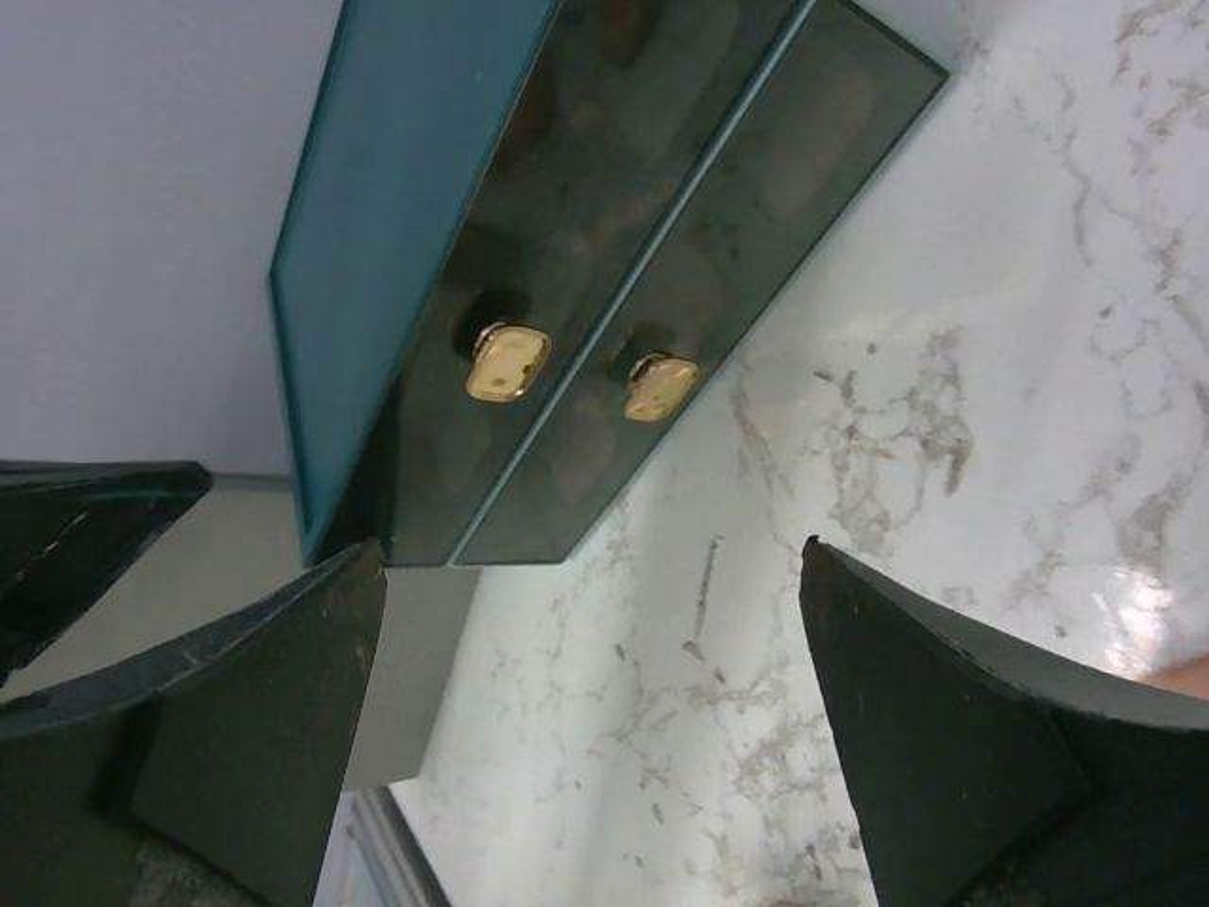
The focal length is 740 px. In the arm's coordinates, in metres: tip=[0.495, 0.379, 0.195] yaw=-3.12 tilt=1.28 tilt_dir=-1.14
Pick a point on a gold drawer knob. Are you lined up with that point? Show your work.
Gold drawer knob: at (662, 378)
Spot straight below the gripper: (1003, 575)
Error right in the image ≈ -0.117 m
Error up in the image ≈ 0.092 m
Image right, in the arm's axes = (cos(yaw), sin(yaw)) = (cos(-3.12), sin(-3.12)) = (-1.000, -0.022)
Image up, in the arm's axes = (-sin(yaw), cos(yaw)) = (0.022, -1.000)
Move = error right × image right + error up × image up = -0.117 × (-1.000, -0.022) + 0.092 × (0.022, -1.000) = (0.119, -0.089) m
Goal = tip + move = (0.495, 0.379) + (0.119, -0.089) = (0.614, 0.290) m
Length of the move = √(0.119² + (-0.089)²) = 0.149 m
Lined up (within 0.02 m)? 0.149 ≥ 0.02, so no
